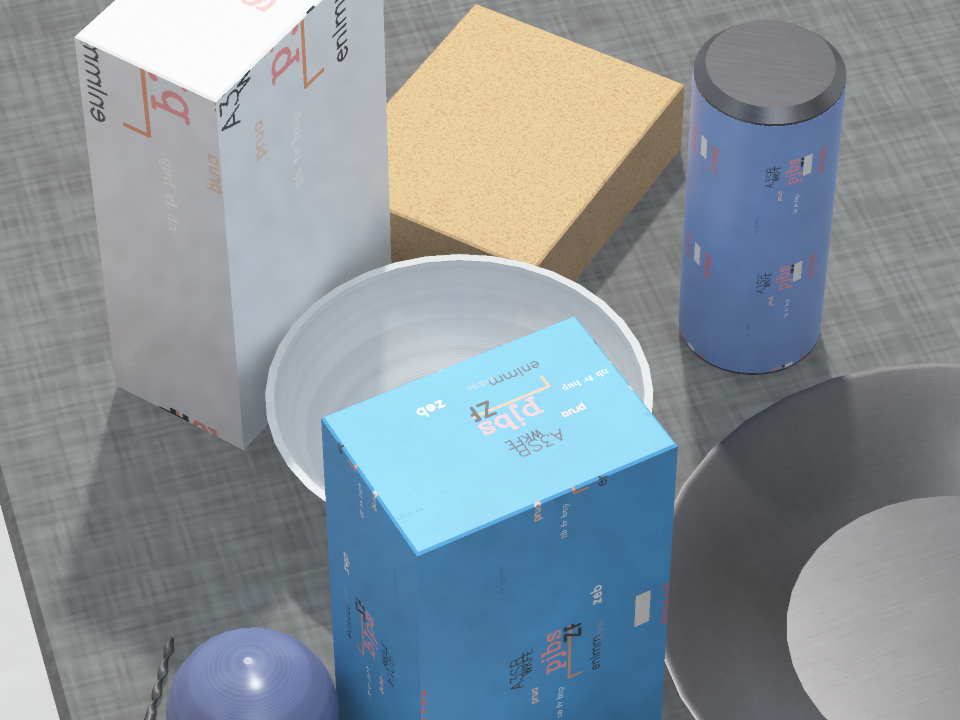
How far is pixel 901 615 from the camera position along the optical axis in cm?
116.3

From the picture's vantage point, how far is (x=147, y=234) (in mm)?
1166

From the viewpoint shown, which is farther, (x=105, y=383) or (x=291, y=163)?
(x=105, y=383)

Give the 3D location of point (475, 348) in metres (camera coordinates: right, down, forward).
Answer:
(-0.002, -0.004, 1.238)

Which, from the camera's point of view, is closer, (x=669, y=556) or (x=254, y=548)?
(x=669, y=556)

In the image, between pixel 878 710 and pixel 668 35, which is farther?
pixel 668 35

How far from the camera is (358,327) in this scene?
1228mm

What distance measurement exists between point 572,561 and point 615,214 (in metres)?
0.291

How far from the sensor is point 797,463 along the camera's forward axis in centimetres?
119.6

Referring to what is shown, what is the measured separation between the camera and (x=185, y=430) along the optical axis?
1.227m

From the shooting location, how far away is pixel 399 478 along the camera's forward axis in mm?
1001

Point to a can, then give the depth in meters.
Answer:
[759,195], 1.173 meters

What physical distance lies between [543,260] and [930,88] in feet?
0.678

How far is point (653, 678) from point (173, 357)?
0.228 meters

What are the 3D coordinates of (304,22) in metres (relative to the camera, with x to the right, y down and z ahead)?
(-0.059, -0.113, 1.125)

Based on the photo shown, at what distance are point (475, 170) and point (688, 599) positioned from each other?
0.208 metres

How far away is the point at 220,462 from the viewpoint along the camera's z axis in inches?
47.90

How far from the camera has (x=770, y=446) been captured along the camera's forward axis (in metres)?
1.196
